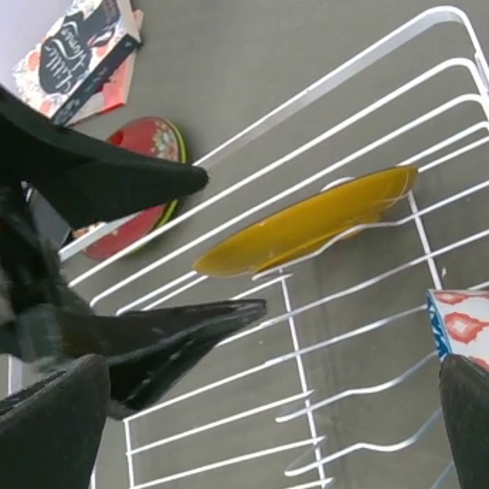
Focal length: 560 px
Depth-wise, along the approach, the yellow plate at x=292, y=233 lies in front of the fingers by 13 centimetres.
